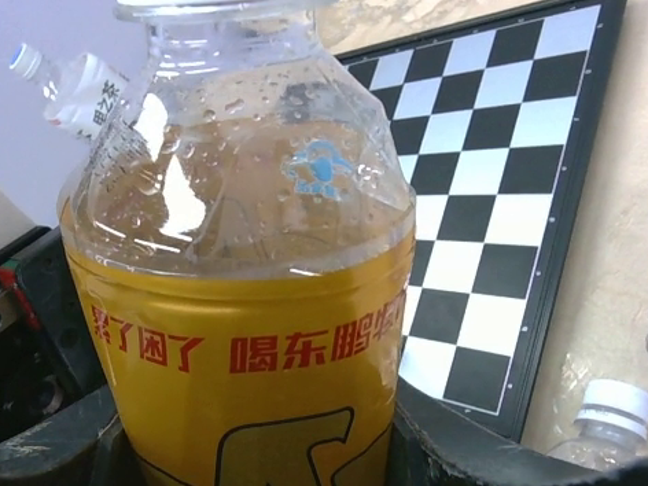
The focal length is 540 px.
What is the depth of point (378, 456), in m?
0.087
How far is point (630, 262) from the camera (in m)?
0.311
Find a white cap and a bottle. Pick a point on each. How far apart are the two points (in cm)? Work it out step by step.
White cap: at (621, 404), depth ~ 26.5 cm
Bottle: at (236, 214), depth ~ 6.8 cm
Offset across the image ~ 19.2 cm
Depth offset = 26.5 - 6.8 = 19.7 cm
Distance = sqrt(offset across the image**2 + depth offset**2) = sqrt(19.2**2 + 19.7**2) = 27.5 cm
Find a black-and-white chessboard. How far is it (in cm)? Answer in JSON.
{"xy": [493, 98], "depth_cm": 39.1}
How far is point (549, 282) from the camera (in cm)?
31.8
